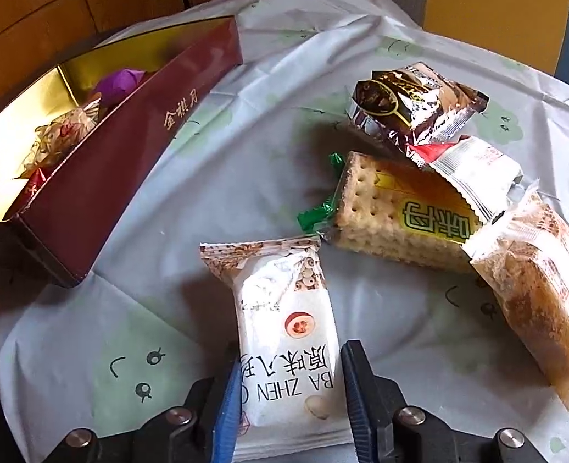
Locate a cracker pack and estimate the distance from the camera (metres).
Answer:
(395,215), 0.135 metres

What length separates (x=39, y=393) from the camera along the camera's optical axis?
0.386 ft

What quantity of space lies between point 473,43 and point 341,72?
0.708m

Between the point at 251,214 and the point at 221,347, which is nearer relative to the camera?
the point at 221,347

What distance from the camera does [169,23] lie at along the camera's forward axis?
515 mm

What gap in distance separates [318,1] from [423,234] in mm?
492

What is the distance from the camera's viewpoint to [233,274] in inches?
4.88

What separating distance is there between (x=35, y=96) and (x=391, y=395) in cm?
48.0

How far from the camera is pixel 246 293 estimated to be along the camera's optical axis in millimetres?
118

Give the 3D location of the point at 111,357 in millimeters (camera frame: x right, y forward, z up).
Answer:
(-76, 126, -53)

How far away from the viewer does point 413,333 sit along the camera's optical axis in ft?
0.401

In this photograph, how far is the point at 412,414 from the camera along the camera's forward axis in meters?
0.070

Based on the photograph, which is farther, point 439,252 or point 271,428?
point 439,252

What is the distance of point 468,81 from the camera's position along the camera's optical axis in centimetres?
25.5

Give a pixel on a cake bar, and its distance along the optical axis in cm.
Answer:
[548,292], 9.5 cm

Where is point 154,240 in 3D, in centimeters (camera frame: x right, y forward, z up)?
(-6.8, 16.7, -0.4)

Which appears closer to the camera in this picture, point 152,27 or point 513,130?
point 513,130

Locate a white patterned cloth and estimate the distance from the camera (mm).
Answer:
(241,155), 202 mm

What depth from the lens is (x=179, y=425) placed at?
0.228 feet

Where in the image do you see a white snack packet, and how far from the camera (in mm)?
(285, 336), 110 mm

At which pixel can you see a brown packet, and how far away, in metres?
(411,100), 0.166 metres

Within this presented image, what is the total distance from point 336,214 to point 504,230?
2.75 inches

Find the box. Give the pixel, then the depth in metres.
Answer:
[120, 160], 0.172 metres
